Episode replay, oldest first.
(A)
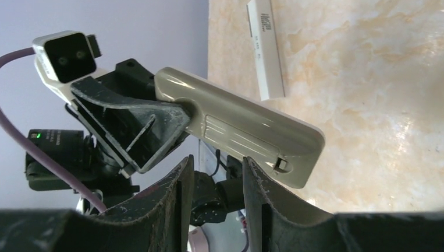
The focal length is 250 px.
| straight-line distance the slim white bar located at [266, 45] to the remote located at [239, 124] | 0.242m |
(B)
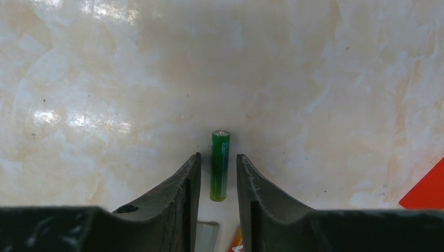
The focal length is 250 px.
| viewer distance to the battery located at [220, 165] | 0.149m |
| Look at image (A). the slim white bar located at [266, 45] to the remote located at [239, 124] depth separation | 0.204m |
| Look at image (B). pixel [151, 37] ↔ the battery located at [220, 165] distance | 0.079m |
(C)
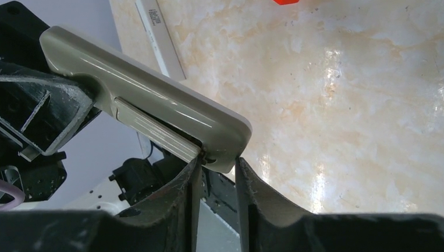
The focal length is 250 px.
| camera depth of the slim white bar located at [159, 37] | 0.424m |
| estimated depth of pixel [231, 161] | 0.144m |
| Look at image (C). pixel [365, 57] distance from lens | 0.198m |
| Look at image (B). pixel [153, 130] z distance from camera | 0.141m |
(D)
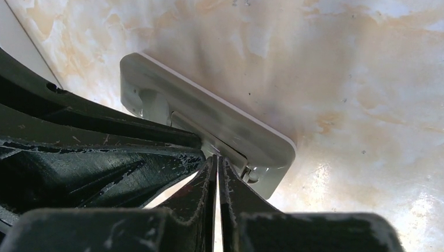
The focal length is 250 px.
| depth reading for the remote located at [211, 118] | 0.149m |
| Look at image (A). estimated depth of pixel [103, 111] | 0.219m |
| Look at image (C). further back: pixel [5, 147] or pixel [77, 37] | pixel [5, 147] |
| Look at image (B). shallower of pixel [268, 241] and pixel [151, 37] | pixel [268, 241] |
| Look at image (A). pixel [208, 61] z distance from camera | 0.636m |
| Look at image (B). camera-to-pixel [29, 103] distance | 0.126m |
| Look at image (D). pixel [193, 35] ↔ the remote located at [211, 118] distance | 0.050m |
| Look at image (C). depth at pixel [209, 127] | 0.133m |
